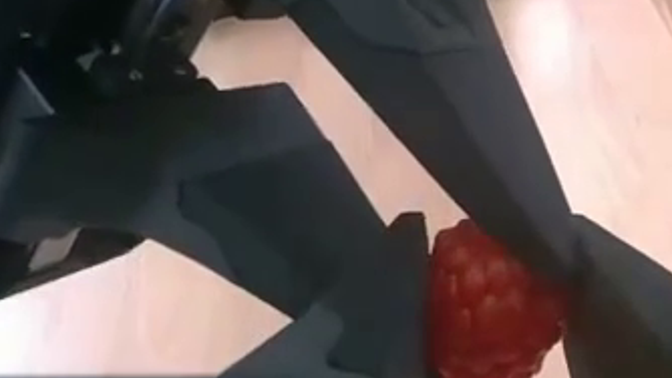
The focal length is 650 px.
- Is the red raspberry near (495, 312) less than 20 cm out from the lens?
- Yes.
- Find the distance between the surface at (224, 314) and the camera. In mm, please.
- 353 mm.
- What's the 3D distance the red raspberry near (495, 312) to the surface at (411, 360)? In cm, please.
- 2.1 cm.
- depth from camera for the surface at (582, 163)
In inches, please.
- 13.0 in.
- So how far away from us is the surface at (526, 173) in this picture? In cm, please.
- 9.5 cm.
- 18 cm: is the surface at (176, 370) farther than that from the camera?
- Yes.
